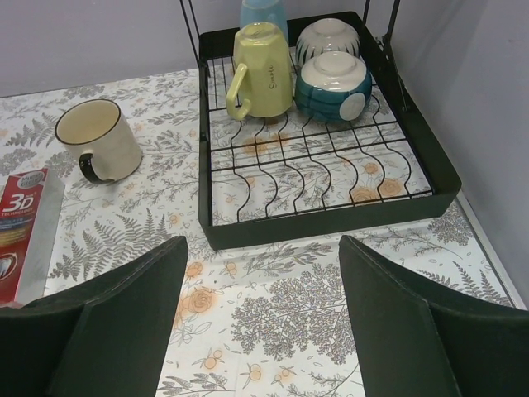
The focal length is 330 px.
> The yellow mug at [261, 83]: how long?
roughly 4.9 inches
> Length of the cream mug at [105, 141]?
roughly 4.6 inches
> How far should the jaws open to grab the cream mug at [105, 141]?
roughly 3.2 inches
> gripper aperture needed for the yellow mug at [261, 83]?
roughly 3.0 inches
> If you stretched a string from the red carton at [31, 198] straight to the yellow mug at [261, 83], how long would it be?
roughly 13.6 inches
